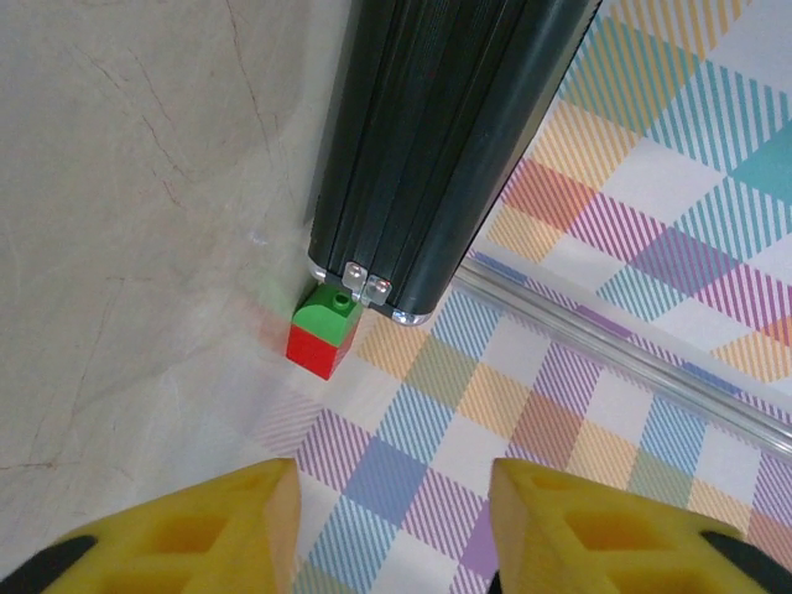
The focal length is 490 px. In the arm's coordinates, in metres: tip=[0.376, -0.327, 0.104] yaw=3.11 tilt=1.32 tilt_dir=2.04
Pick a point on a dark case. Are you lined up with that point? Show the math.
Dark case: pixel (449, 83)
Spot straight below the gripper: (34, 287)
Offset right in the picture ≈ 0.105 m
Offset up in the picture ≈ -0.048 m (as if seen from straight overhead; perspective puts the point's pixel above the landing spot)
Picture right, in the arm's axes = (cos(yaw), sin(yaw)) = (cos(3.11), sin(3.11)) = (-1.000, 0.032)
Picture up, in the arm's axes = (-sin(yaw), cos(yaw)) = (-0.032, -1.000)
Move = offset right × picture right + offset up × picture up = 0.105 × (-1.000, 0.032) + (-0.048) × (-0.032, -1.000) = (-0.103, 0.051) m
New position = tip + move = (0.376, -0.327) + (-0.103, 0.051) = (0.273, -0.276) m
Distance to move = √((-0.103)² + 0.051²) = 0.115 m
Lined up (within 0.02 m)? 0.115 ≥ 0.02, so no
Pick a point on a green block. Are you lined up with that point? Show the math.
Green block: pixel (328, 314)
Spot straight below the gripper: (34, 287)
Offset right in the picture ≈ 0.023 m
Offset up in the picture ≈ -0.170 m
Picture right, in the arm's axes = (cos(yaw), sin(yaw)) = (cos(3.11), sin(3.11)) = (-1.000, 0.032)
Picture up, in the arm's axes = (-sin(yaw), cos(yaw)) = (-0.032, -1.000)
Move = offset right × picture right + offset up × picture up = 0.023 × (-1.000, 0.032) + (-0.170) × (-0.032, -1.000) = (-0.018, 0.171) m
New position = tip + move = (0.376, -0.327) + (-0.018, 0.171) = (0.358, -0.156) m
Distance to move = √((-0.018)² + 0.171²) = 0.172 m
Lined up (within 0.02 m)? 0.172 ≥ 0.02, so no
